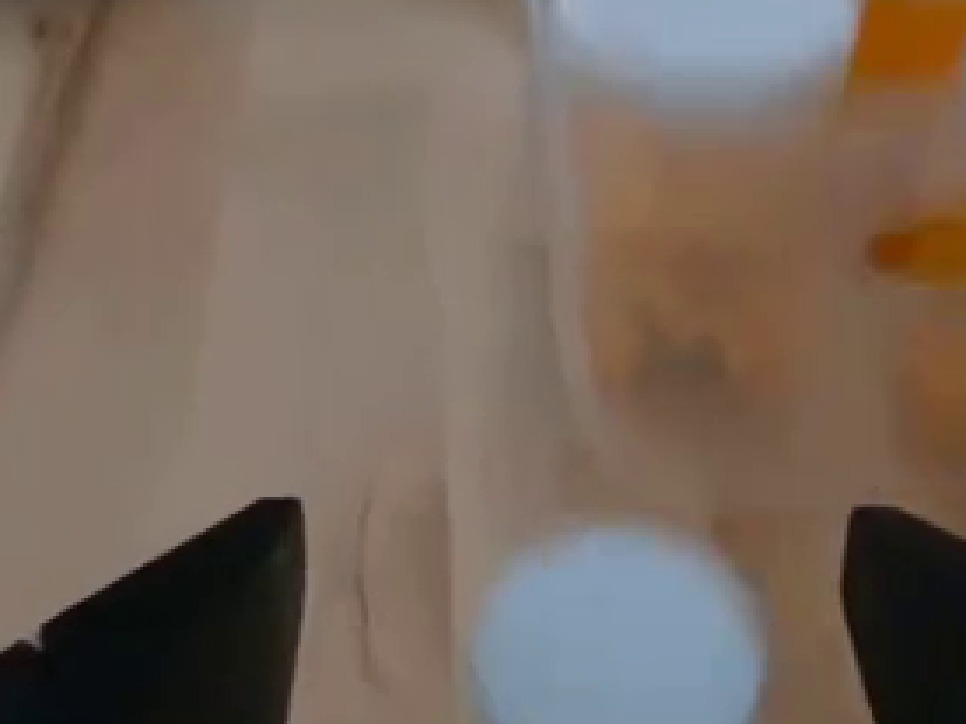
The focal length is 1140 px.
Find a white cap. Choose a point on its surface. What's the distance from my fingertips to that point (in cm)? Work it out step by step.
Where the fingertips would meet: at (599, 569), depth ≈ 11.0 cm
White cap: at (614, 638), depth ≈ 10.3 cm
Ahead = object depth - fingertip depth = 10.3 - 11.0 = -0.7 cm
Right of the fingertips ≈ 0.1 cm
Down from the fingertips ≈ 0.5 cm
Distance = √(ahead² + right² + down²) = √((-0.7)² + 0.1² + 0.5²) = 0.9 cm
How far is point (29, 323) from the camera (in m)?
0.225
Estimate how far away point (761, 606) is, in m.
0.175
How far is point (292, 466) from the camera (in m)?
0.197
